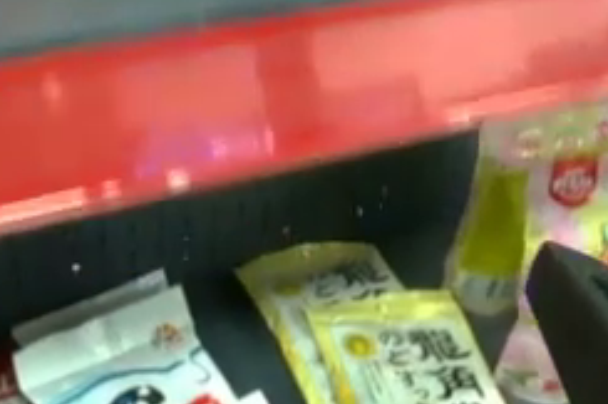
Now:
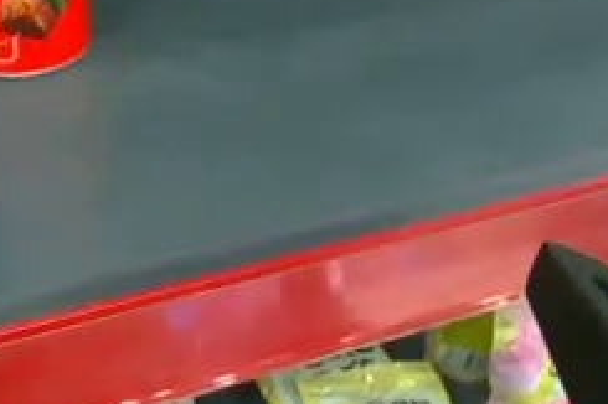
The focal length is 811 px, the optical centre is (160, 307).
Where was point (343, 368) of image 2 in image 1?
[355, 297]
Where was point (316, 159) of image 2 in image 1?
out of view
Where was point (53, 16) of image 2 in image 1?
out of view
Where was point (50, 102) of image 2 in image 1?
out of view
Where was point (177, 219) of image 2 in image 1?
out of view
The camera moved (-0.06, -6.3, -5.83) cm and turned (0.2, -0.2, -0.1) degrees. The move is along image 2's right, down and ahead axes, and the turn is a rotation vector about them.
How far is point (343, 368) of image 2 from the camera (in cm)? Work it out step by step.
Match in image 1: (355, 297)
Lens distortion: small
With the camera's turn undone = (355, 297) rotated by (-0.2, 0.2, 0.1) degrees = (358, 300)
Parallax in y = 300 - 368 = -68 px
Pixels from centre = 300 - 307 = -7 px
Depth = (focal length * move down - pixels from centre * move ahead) / parallax = (811 * (-6.3) - (-7) * (-5.83)) / (-68) = (-5109.3 - 40.81) / (-68) = -5150.11 / (-68) = 75.7 cm
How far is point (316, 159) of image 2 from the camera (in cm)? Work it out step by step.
Match in image 1: out of view, so can't triangulate
Estimated depth ≈ 30.9 cm
